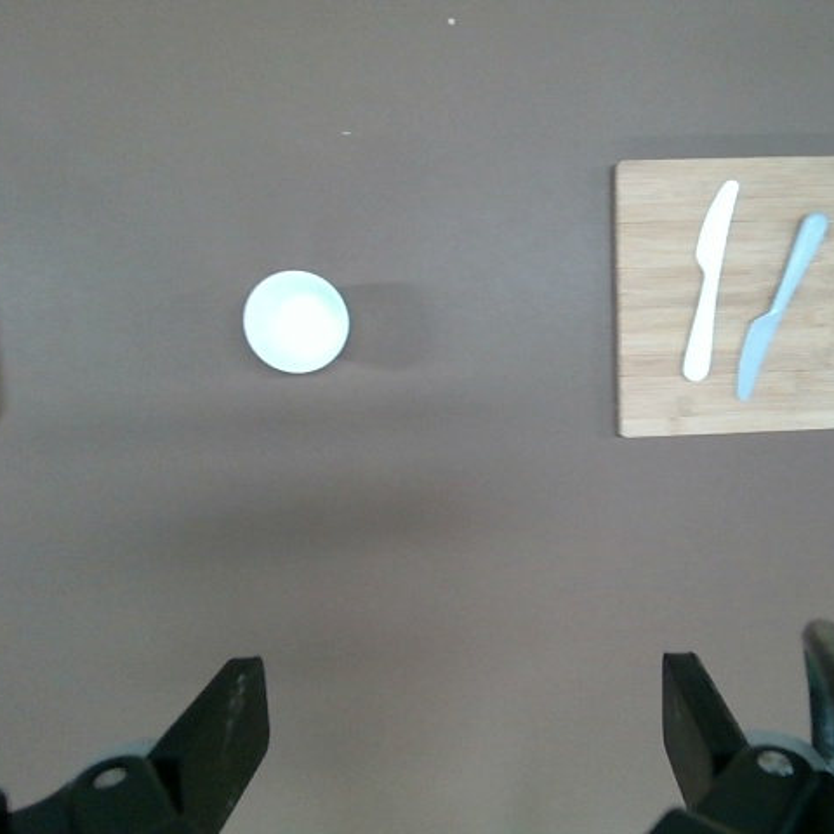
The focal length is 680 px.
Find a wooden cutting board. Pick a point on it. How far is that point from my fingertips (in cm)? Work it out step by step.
Where the fingertips would meet: pixel (463, 664), depth ≈ 16.4 cm
Wooden cutting board: pixel (829, 374), depth ≈ 61.5 cm
Ahead = object depth - fingertip depth = 61.5 - 16.4 = 45.1 cm
Right of the fingertips ≈ 30.6 cm
Down from the fingertips ≈ -10.1 cm
Total distance = √(ahead² + right² + down²) = √(45.1² + 30.6² + (-10.1)²) = 55.4 cm
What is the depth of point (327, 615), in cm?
62.8
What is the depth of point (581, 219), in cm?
58.6
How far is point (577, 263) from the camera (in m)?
0.59
